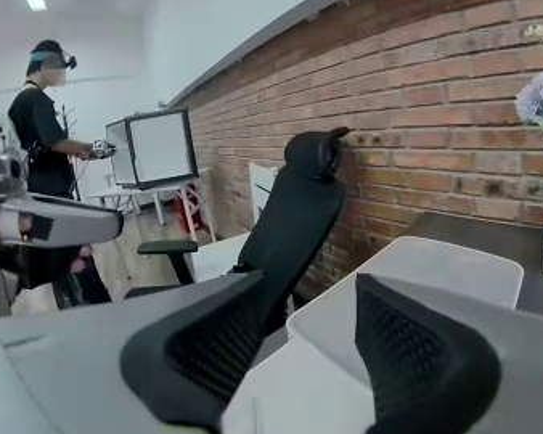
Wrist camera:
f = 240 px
In this image, the depth of the spot at <500, 217> is roughly 445 millimetres.
When the spot at <288, 195> and the spot at <498, 296> are compared by distance to the camera, the closer is the spot at <498, 296>.
From where the picture was taken, the spot at <371, 309> is about 100 millimetres away.
In camera coordinates, the spot at <309, 225> has a depth of 629 millimetres.
The spot at <306, 58> sits 774 millimetres from the camera.
The spot at <121, 156> sits 1550 millimetres from the camera.
The distance from the spot at <121, 156> to the spot at <500, 217> is 1980 millimetres.
